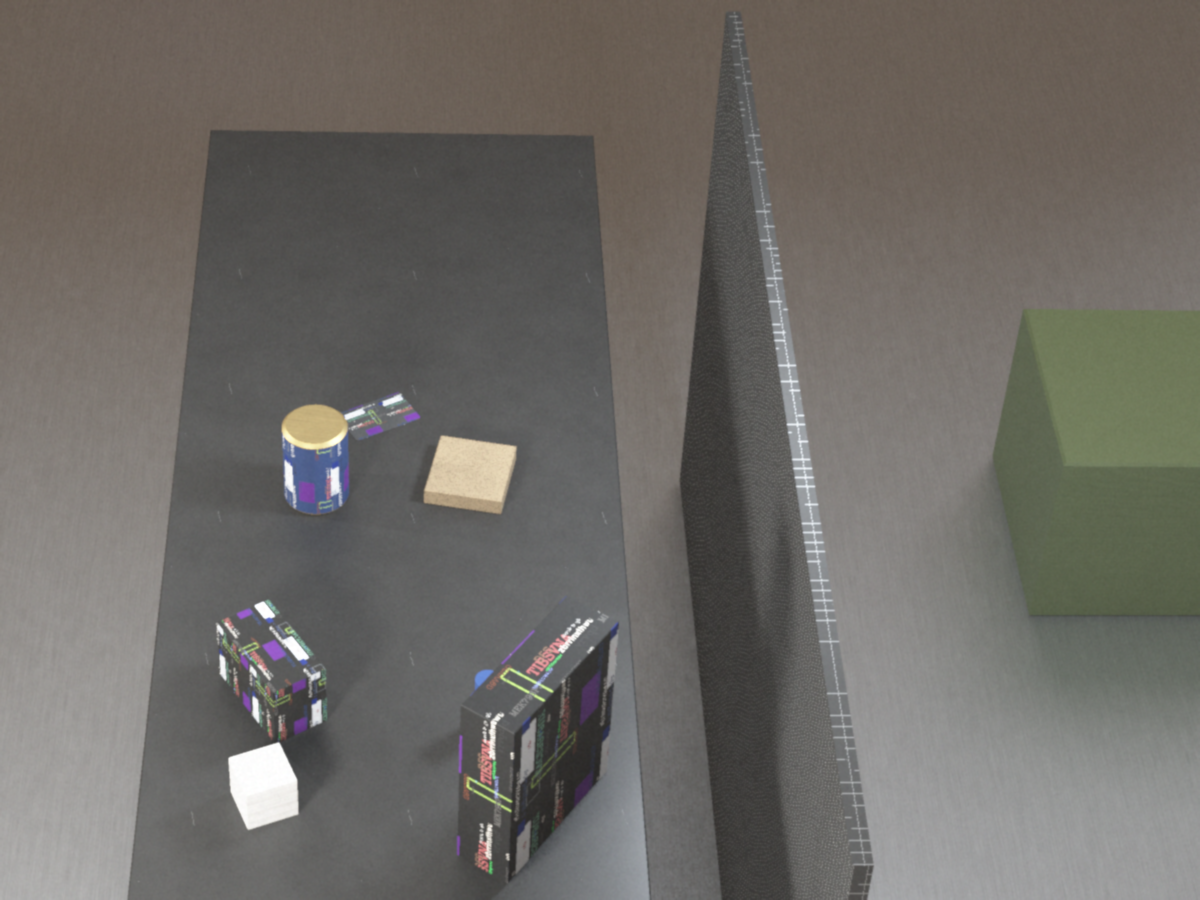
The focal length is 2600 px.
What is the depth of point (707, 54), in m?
4.880
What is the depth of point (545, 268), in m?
3.332
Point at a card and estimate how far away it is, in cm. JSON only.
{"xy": [379, 416], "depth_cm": 310.6}
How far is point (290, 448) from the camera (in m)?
2.917
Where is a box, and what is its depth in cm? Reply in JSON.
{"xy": [272, 671], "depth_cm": 268.9}
